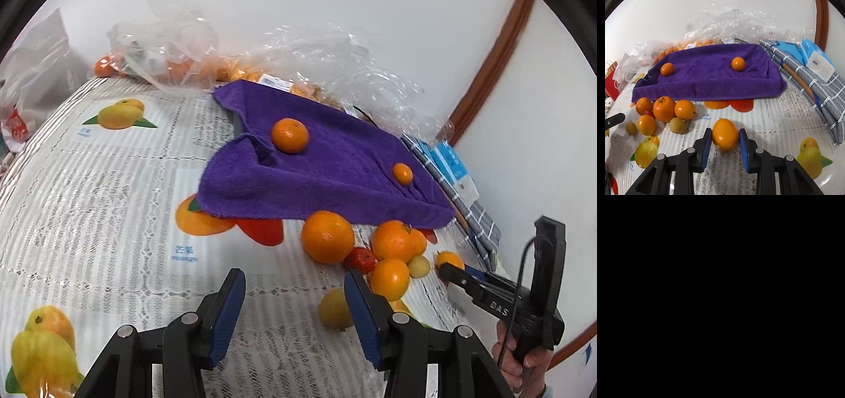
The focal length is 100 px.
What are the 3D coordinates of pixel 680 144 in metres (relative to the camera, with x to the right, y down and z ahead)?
(-0.064, 0.065, 0.123)

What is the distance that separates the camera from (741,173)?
0.090 m

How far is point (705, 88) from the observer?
6.35 inches

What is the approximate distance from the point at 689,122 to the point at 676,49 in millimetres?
414

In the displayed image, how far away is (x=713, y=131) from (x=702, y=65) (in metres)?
0.208

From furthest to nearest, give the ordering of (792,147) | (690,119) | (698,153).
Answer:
1. (690,119)
2. (792,147)
3. (698,153)

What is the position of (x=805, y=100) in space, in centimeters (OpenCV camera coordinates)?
(15.8, 0.2, 15.4)

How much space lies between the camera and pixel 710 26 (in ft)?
1.220

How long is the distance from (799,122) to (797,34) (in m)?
0.476

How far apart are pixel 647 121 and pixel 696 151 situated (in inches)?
4.36

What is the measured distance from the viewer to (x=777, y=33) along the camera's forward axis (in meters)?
0.333

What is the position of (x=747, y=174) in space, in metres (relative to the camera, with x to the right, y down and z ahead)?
(0.026, 0.086, 0.088)

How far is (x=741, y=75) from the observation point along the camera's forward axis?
0.207m

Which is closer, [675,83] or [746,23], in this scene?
[675,83]

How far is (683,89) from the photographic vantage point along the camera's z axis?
0.165 m

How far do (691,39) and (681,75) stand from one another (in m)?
0.251

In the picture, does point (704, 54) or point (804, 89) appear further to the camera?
point (704, 54)

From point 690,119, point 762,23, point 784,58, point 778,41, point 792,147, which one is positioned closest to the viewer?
point 792,147

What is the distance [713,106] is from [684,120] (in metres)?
0.053

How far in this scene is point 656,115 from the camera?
0.439ft

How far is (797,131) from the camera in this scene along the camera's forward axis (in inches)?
4.58

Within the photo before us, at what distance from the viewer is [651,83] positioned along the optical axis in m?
0.229

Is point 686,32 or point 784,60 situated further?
point 686,32
